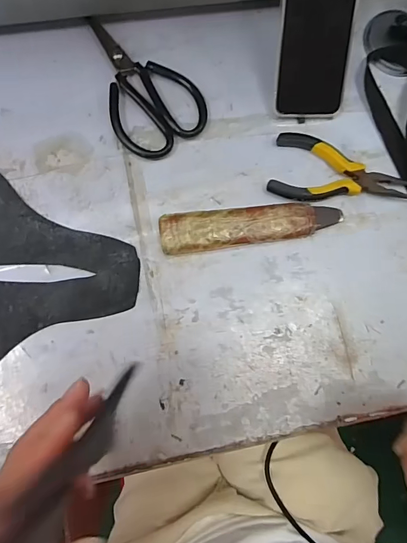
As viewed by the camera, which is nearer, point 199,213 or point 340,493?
point 199,213

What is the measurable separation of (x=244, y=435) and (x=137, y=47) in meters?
0.428

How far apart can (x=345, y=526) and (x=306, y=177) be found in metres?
0.421

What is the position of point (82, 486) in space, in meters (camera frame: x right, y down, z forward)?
(-0.081, 0.144, 0.263)

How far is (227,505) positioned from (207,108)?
47.2cm

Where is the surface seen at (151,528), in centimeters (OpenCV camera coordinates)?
(-6.5, 31.9, 48.6)

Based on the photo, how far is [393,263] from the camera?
42.6 centimetres

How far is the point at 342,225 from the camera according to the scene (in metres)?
0.423

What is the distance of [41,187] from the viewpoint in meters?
0.403

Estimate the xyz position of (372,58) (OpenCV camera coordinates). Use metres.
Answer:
(0.196, -0.246, 0.452)

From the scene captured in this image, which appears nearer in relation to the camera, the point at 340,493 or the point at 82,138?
the point at 82,138

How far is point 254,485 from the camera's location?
19.44 inches

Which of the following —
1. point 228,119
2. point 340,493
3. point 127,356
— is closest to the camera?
point 127,356

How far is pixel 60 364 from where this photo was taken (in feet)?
1.252

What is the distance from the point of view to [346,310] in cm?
41.1

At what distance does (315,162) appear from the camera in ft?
1.409

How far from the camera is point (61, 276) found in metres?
0.391

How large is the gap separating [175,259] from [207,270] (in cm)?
3.5

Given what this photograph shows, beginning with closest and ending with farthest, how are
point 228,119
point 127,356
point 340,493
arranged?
point 127,356 → point 228,119 → point 340,493

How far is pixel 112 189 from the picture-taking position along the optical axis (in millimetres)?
410

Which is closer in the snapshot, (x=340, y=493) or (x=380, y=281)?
(x=380, y=281)

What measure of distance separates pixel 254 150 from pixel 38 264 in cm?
25.7

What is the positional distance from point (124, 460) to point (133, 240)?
215 mm
